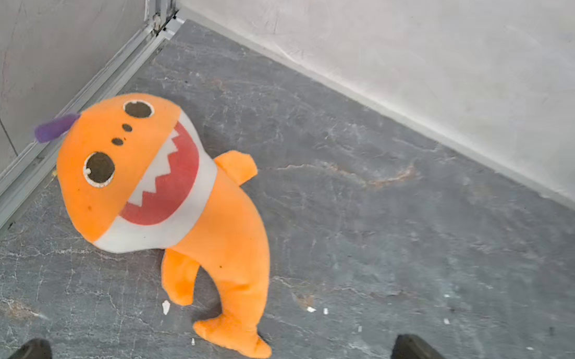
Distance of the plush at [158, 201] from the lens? Roughly 24.4 cm
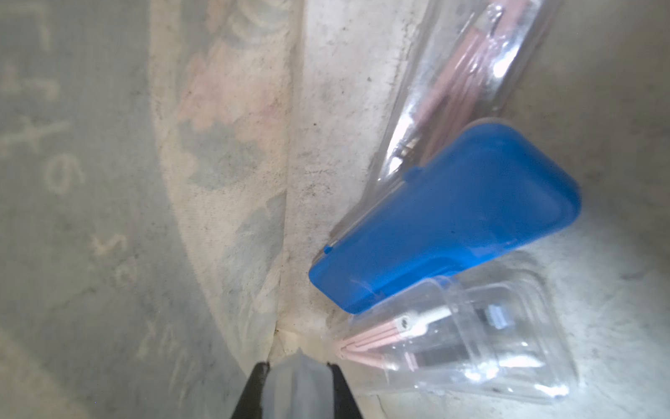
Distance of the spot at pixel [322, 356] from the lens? Roughly 22.2 cm
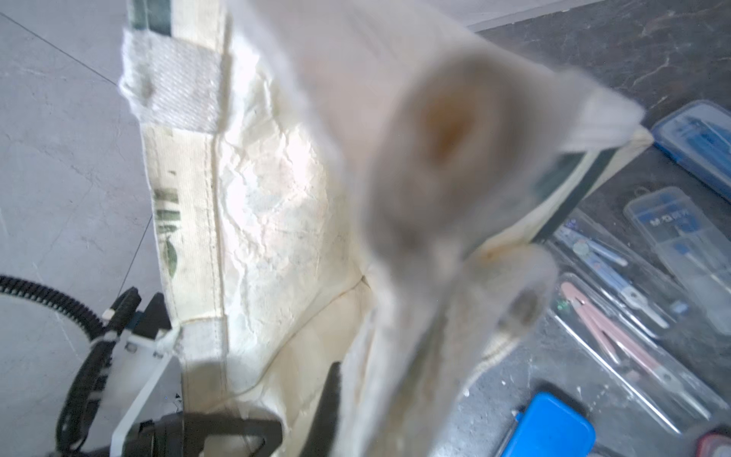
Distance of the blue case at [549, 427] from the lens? Roughly 25.7 cm
